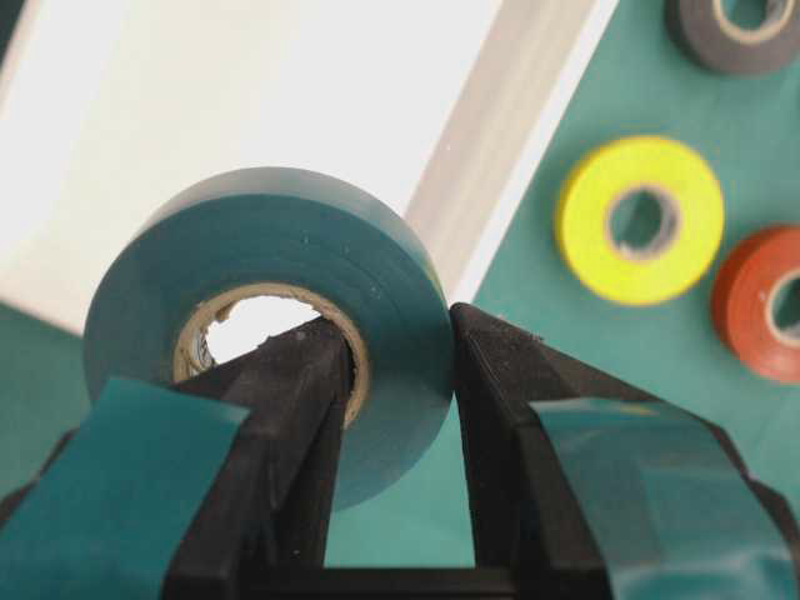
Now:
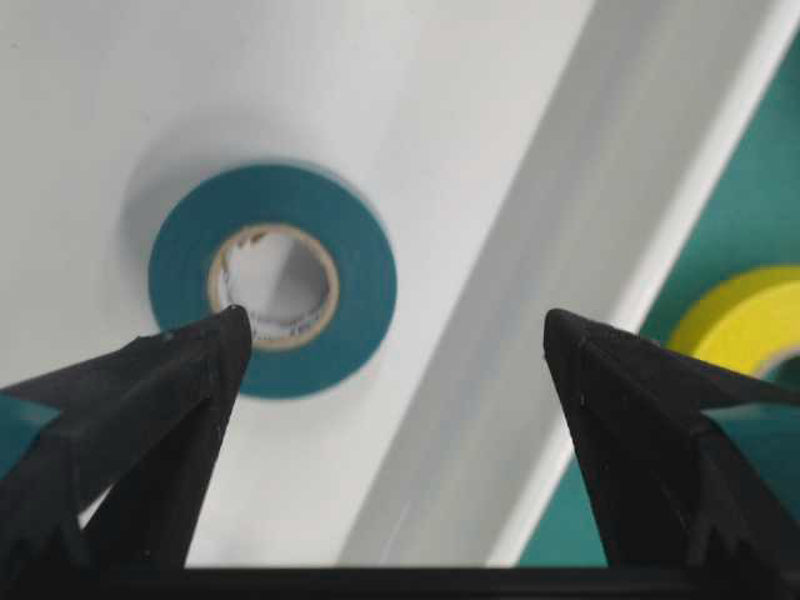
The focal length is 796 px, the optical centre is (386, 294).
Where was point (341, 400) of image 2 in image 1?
hidden
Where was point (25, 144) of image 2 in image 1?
[160, 45]
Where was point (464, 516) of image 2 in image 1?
hidden
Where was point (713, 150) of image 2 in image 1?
[579, 56]
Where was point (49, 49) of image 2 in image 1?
out of view
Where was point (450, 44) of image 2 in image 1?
out of view
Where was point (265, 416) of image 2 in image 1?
hidden
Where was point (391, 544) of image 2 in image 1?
hidden
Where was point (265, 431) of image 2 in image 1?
hidden
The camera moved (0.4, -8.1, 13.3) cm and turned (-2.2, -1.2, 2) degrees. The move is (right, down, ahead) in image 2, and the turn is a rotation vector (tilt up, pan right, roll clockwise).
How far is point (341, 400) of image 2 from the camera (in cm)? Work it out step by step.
In image 1: hidden, so can't triangulate
Estimated depth: about 25.4 cm
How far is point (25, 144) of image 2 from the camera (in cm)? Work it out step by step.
In image 1: (160, 45)
Lens distortion: small
Without the rotation = (160, 45) rotated by (2.2, 1.2, -2) degrees = (166, 20)
Disparity in x = 166 - 25 = 141 px
Pixels from centre = 166 - 386 = -220 px
Depth = (focal length * move right - pixels from centre * move ahead) / disparity = (796 * 0.4 - (-220) * 13.3) / 141 = (318.4 - (-2926)) / 141 = 3244.4 / 141 = 23.0 cm
